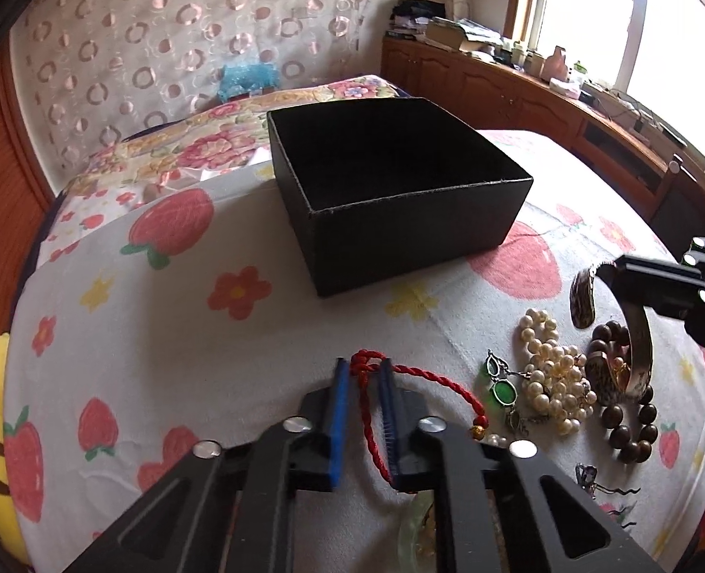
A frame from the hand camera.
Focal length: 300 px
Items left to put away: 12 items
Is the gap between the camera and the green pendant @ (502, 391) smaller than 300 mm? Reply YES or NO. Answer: YES
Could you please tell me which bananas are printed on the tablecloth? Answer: None; the printed fruits are strawberries
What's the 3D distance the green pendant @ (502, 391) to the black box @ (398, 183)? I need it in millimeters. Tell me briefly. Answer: Straight line: 156 mm.
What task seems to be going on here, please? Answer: Picking up or sorting jewelry
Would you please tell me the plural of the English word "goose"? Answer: Geese
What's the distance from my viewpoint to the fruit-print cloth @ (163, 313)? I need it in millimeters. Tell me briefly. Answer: 144 mm.
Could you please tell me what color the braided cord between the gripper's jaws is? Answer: Red
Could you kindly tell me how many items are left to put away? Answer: 12 items
